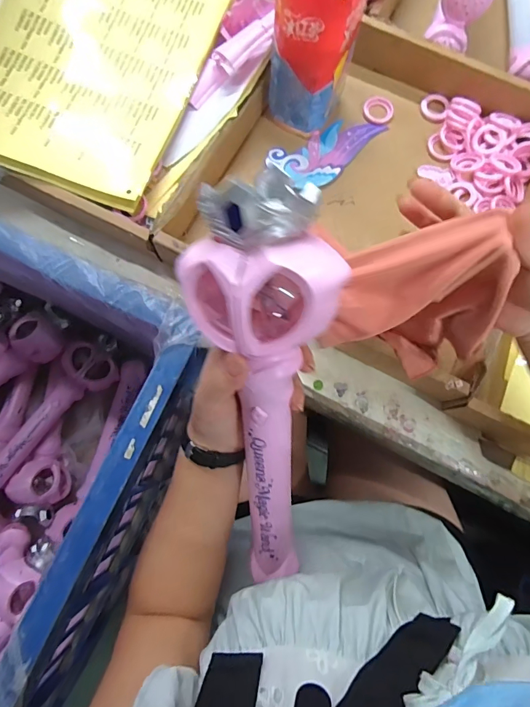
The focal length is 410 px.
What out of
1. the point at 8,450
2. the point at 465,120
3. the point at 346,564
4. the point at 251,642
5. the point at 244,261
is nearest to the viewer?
the point at 244,261

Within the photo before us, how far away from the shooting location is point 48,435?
2.322ft

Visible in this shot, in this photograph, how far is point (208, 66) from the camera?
18.60 inches

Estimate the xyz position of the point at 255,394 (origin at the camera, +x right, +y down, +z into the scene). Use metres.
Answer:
(-0.006, 0.028, 0.279)

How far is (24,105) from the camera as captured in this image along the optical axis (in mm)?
424

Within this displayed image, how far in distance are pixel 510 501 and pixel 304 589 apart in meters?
0.250

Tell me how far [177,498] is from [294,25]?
44.2 centimetres

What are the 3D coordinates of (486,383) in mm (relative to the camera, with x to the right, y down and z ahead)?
(238, 32, 441)

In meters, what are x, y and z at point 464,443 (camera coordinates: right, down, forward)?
(0.208, 0.094, 0.427)

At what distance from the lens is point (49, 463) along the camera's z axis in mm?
696

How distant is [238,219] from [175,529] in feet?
0.856

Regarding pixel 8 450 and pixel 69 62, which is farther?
pixel 8 450

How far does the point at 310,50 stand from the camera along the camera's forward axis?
1.299 feet

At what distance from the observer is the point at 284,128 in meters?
0.507

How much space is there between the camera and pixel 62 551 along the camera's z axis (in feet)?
1.034

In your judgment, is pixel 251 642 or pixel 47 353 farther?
pixel 47 353

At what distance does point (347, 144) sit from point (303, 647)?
20.05 inches

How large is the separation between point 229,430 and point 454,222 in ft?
0.719

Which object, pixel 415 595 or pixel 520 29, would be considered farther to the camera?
pixel 520 29

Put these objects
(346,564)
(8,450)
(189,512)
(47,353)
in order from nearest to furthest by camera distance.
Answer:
(189,512), (346,564), (8,450), (47,353)

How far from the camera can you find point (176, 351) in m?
0.351

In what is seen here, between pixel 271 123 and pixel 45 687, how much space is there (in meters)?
0.691

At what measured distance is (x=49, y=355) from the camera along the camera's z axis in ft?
2.326
